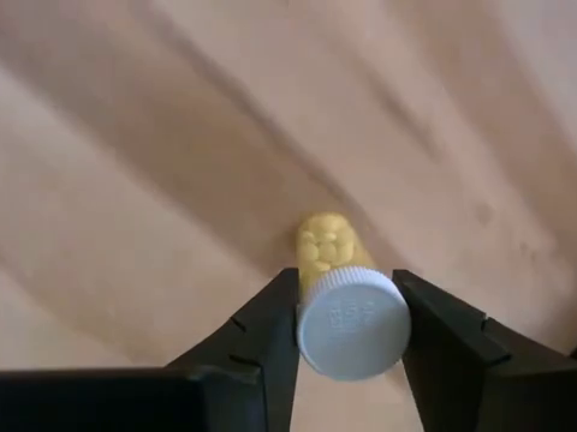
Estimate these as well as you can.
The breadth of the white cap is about 2.5 centimeters.
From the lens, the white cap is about 8.4 centimeters away.
